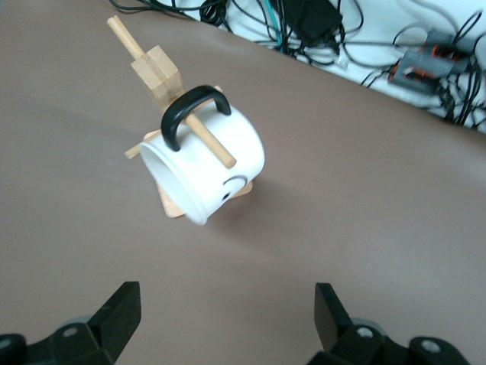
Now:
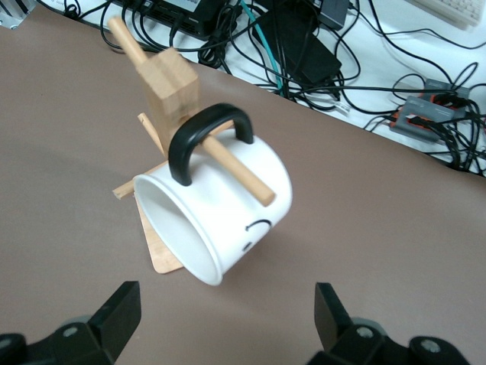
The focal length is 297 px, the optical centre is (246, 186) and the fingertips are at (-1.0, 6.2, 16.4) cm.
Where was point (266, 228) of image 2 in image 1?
[242, 182]
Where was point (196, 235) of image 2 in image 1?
[184, 190]
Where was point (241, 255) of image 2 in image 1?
[221, 203]
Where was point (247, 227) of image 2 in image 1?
[224, 182]
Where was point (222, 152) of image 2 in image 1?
[199, 127]
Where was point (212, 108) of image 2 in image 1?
[194, 90]
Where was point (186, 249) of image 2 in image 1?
[184, 199]
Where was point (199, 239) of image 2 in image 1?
[187, 193]
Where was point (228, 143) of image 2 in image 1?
[206, 118]
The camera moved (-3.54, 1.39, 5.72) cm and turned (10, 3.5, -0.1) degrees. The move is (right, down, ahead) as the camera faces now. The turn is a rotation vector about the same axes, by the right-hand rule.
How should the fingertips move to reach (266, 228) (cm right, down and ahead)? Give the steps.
In image 1: (242, 182)
Lens distortion: small
Corrected for the turn = (242, 182) rotated by (-10, -3.5, 0.1) degrees = (224, 234)
Shift in x = 224 - 266 = -42 px
Pixels from centre = 224 - 246 = -22 px
Depth = (focal length * move right - pixels from centre * move ahead) / shift = (297 * (-3.54) - (-22) * 5.72) / (-42) = (-1051.38 - (-125.84)) / (-42) = -925.54 / (-42) = 22.0 cm
Right of the camera = (x - centre x) * depth / focal length = (266 - 246) * 22.0 / 297 = 1.5 cm
Down from the camera = (y - centre y) * depth / focal length = (228 - 186) * 22.0 / 297 = 3.1 cm
From the fingertips = (right, down, depth) - fingertips = (1.5, 3.1, 22.0) - (-1.0, 6.2, 16.4) = (2.5, -3.1, 5.6) cm
Between the fingers? no
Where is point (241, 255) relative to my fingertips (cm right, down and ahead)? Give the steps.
In image 1: (221, 203)
Lens distortion: small
Corrected for the turn = (221, 203) rotated by (-10, -3.5, 0.1) degrees = (202, 256)
Shift in x = 202 - 241 = -39 px
Pixels from centre = 202 - 246 = -44 px
Depth = (focal length * move right - pixels from centre * move ahead) / shift = (297 * (-3.54) - (-44) * 5.72) / (-39) = (-1051.38 - (-251.68)) / (-39) = -799.7 / (-39) = 20.5 cm
Right of the camera = (x - centre x) * depth / focal length = (241 - 246) * 20.5 / 297 = -0.3 cm
Down from the camera = (y - centre y) * depth / focal length = (255 - 186) * 20.5 / 297 = 4.8 cm
From the fingertips = (right, down, depth) - fingertips = (-0.3, 4.8, 20.5) - (-1.0, 6.2, 16.4) = (0.7, -1.4, 4.1) cm
Between the fingers? no
